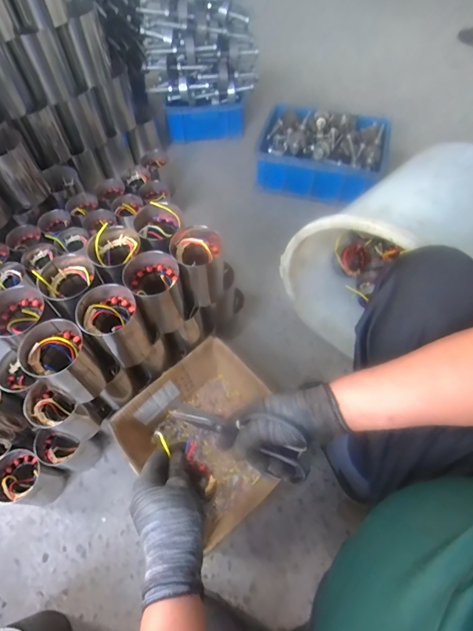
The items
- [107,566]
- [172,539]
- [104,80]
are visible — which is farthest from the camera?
[104,80]

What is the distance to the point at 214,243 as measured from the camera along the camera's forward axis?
654 millimetres

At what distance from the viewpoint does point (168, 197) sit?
1.068 meters

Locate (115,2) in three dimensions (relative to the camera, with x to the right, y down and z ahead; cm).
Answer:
(-37.5, -97.3, 110.5)

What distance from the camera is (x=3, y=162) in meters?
0.862

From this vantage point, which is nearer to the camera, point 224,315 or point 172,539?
point 172,539

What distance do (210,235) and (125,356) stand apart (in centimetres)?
26.1

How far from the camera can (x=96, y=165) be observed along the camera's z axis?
1149mm

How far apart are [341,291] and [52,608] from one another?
890 millimetres

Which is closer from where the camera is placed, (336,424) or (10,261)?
(336,424)

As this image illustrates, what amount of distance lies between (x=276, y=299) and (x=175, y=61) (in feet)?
2.572

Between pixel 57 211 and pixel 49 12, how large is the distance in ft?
1.474

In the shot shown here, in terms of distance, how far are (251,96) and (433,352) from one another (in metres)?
1.110

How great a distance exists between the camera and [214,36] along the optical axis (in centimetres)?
103.9

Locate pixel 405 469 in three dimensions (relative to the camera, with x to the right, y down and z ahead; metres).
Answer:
(0.258, 0.234, 0.558)

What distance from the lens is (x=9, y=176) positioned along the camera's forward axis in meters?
0.891

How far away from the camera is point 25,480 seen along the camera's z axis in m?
0.707

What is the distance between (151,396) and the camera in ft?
2.461

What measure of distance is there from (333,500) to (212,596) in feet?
0.963

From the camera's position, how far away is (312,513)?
2.434 ft

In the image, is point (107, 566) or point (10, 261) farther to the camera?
point (10, 261)

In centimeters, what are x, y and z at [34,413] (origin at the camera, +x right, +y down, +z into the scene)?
(-35.0, 16.9, 62.2)

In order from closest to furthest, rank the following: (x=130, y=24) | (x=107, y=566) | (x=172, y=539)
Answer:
(x=172, y=539) → (x=107, y=566) → (x=130, y=24)
